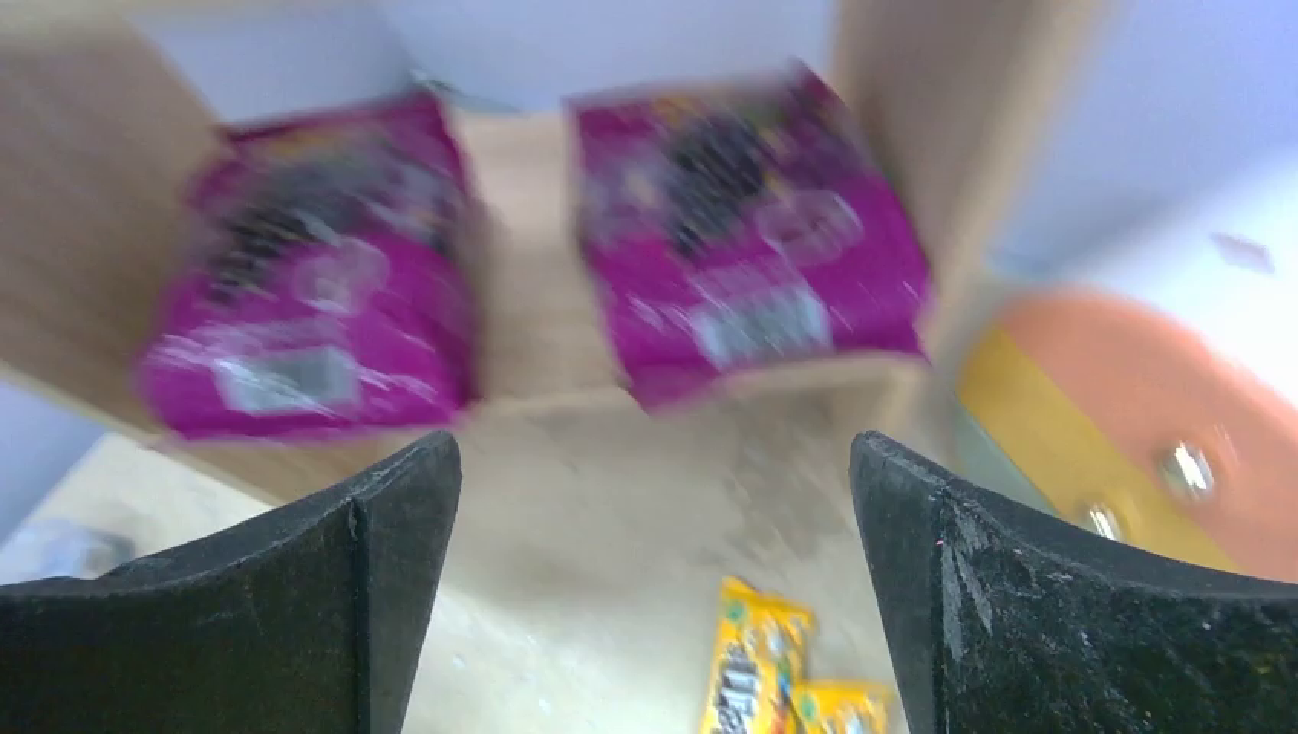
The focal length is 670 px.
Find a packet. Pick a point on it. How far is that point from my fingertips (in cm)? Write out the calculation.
Where the fingertips would meet: at (654, 446), depth ≈ 15.0 cm
Packet: at (764, 623), depth ≈ 44.4 cm
Ahead = object depth - fingertip depth = 44.4 - 15.0 = 29.4 cm
Right of the fingertips ≈ 7.1 cm
Down from the fingertips ≈ 14.9 cm
Total distance = √(ahead² + right² + down²) = √(29.4² + 7.1² + 14.9²) = 33.7 cm
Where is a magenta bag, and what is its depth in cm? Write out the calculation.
Pixel: (313, 344)
Edges: (179, 277), (454, 260)
Apparent size = √((454 - 179)² + (277 - 260)²) = 276 px
Real size ≈ 11.6 cm
Depth = focal length × real size / apparent size = 670 × 11.6 / 276 = 28.2 cm
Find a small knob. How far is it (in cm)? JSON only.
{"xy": [1182, 462], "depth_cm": 27.4}
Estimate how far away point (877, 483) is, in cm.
13.2
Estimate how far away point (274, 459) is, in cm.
41.8
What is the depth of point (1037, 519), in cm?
9.4
